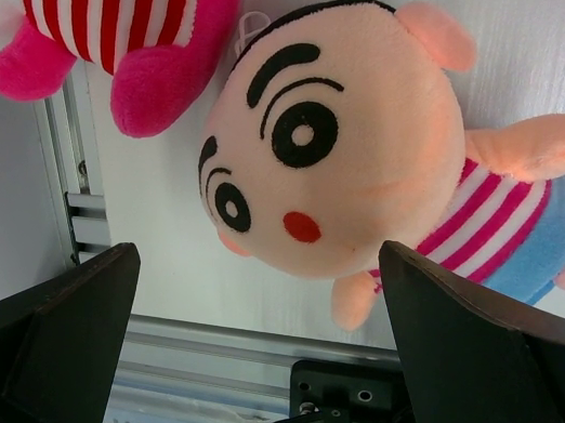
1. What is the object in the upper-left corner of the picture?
A pink plush toy with striped clothing
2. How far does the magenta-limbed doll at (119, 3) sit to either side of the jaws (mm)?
57 mm left, more or less.
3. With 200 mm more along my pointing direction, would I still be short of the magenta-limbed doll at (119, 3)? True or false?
false
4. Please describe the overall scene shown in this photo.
Two soft plush toys lie on a light-coloured surface with metallic rails along its edges. One has a large peach-coloured head with bold black eyebrows and a striped top, while the other is only partly visible and has bright pink limbs. The dark fingers of a gripper extend into view from the lower corners.
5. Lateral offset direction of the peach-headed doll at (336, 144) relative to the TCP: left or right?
The answer is right.
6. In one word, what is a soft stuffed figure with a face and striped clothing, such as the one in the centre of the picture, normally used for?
Play
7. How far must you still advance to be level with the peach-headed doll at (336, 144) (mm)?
18 mm in the pointing direction.
